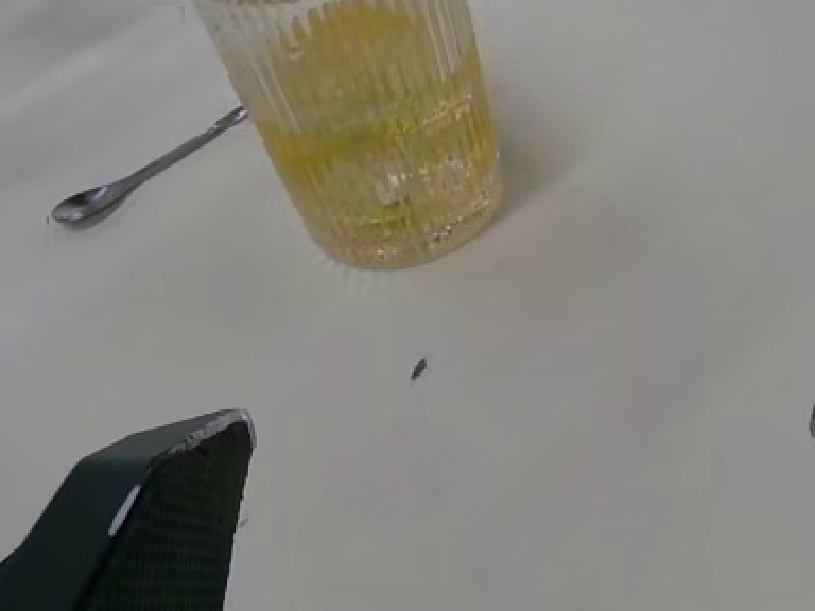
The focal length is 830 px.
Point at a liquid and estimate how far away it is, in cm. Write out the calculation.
Position in the image: (378, 134)
Opposite edges: (269, 155), (487, 108)
Size in pixels = √((487 − 269)² + (155 − 108)²) = 223 px
True size ≈ 6.3 cm
Distance from the camera = focal length × true size ÷ size in pixels = 830 × 6.3 ÷ 223 = 23.4 cm
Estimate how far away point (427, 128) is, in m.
0.224
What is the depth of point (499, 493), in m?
0.207
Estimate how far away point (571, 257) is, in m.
0.246
